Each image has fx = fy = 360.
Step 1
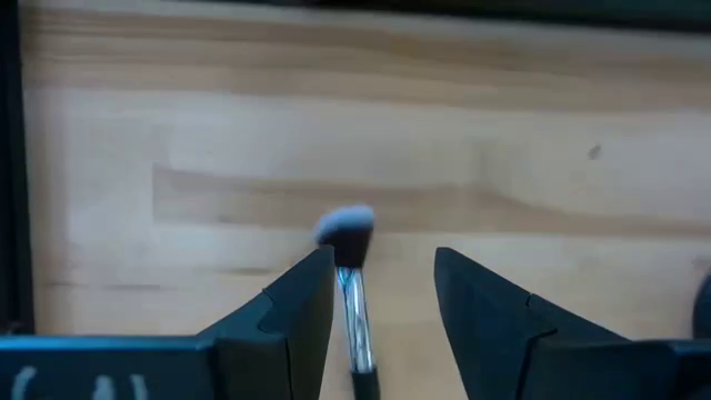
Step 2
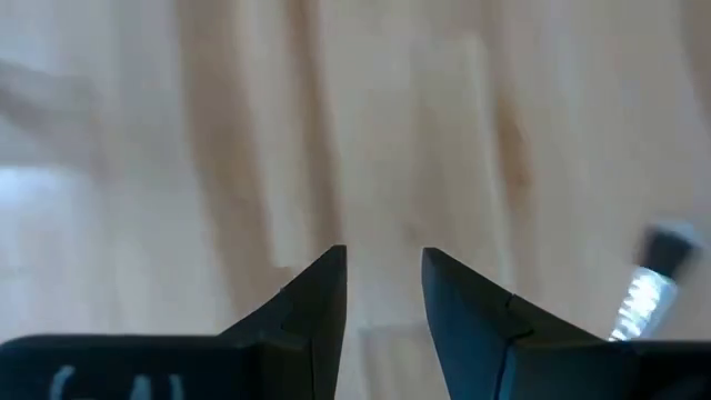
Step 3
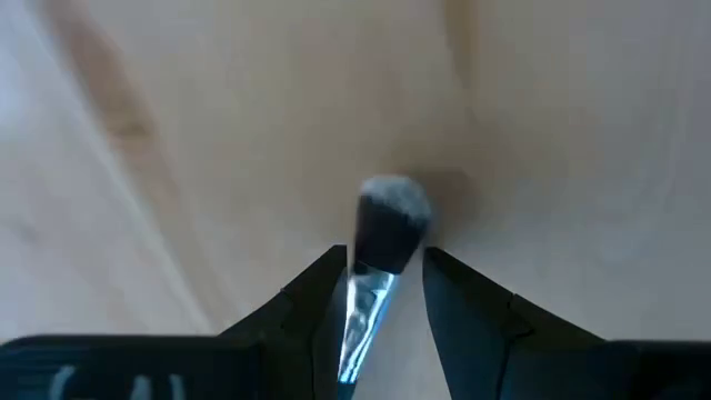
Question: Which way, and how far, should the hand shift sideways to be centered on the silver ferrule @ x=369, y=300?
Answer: Around 0.006 m to the left.

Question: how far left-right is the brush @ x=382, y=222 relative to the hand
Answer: Roughly 0.003 m to the left for the brush @ x=382, y=222.

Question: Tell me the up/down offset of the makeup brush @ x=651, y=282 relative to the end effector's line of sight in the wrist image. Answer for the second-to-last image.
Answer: 0.044 m down in the wrist view.

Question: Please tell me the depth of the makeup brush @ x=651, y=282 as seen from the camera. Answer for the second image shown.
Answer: It's about 0.180 m away.

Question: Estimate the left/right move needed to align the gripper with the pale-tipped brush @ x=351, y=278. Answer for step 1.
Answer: Close to 0.013 m to the left.

